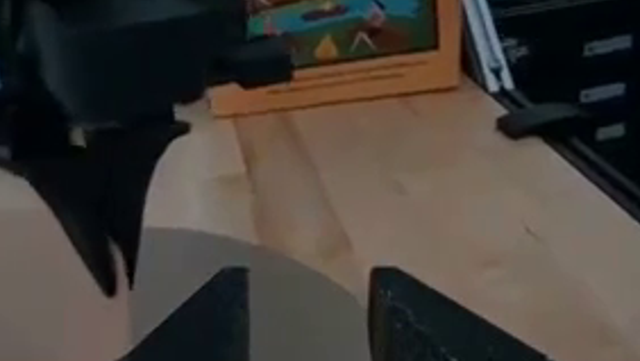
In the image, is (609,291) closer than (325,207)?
Yes

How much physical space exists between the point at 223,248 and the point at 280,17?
0.20 m

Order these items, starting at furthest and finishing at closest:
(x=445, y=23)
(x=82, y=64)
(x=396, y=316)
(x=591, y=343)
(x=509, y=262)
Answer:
(x=445, y=23)
(x=509, y=262)
(x=591, y=343)
(x=82, y=64)
(x=396, y=316)

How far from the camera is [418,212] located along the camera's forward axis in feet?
1.44

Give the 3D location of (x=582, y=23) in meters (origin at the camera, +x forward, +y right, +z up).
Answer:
(0.686, 0.235, 0.142)

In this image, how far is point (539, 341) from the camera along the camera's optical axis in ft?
1.11

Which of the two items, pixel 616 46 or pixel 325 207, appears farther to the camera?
pixel 616 46

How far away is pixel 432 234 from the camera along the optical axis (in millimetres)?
419

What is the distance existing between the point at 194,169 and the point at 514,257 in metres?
0.23

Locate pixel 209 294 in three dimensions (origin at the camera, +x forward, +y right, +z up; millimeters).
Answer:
(93, -14, -14)

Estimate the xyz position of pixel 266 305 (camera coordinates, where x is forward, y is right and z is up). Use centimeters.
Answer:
(37.3, -2.8, -6.3)

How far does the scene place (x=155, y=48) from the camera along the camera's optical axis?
8.90 inches

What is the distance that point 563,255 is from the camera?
39.2cm

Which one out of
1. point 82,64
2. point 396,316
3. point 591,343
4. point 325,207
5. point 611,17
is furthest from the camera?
point 611,17

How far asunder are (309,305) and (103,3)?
199 millimetres

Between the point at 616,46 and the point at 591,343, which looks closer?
the point at 591,343

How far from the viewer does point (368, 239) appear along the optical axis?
42.0cm

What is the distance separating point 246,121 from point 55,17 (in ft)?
1.19

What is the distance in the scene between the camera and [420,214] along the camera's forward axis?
17.22 inches

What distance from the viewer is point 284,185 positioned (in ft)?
1.59

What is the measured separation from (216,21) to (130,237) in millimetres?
108

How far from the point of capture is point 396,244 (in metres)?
0.41

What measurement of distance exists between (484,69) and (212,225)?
0.27m
